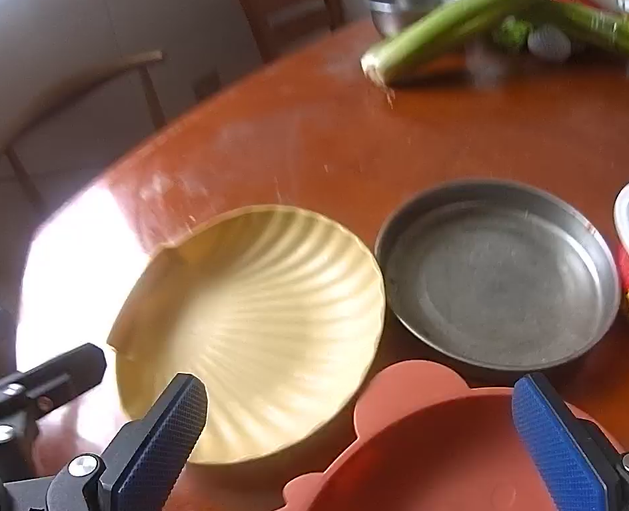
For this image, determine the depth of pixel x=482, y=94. 15.3in
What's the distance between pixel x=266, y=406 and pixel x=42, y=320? 7.5in
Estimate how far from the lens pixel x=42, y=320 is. 9.9in
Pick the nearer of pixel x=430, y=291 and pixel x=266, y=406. Pixel x=266, y=406
